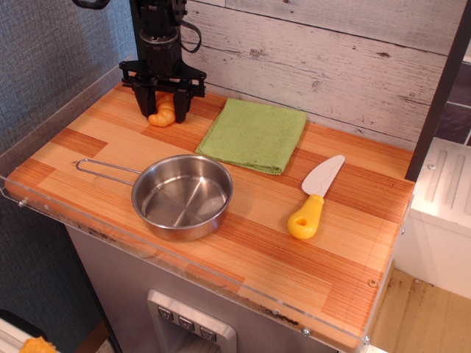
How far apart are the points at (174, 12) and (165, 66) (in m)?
0.062
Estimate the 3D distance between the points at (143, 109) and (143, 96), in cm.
2.0
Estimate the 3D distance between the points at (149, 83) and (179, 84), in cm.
4.0
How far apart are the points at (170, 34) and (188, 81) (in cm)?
5.9
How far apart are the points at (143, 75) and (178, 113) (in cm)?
6.1
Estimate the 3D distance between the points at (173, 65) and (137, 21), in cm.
6.2
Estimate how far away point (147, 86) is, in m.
0.538
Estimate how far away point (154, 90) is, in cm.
53.9
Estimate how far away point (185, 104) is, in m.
0.532
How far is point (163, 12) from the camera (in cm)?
46.1
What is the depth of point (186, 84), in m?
0.523
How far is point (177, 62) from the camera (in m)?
0.535
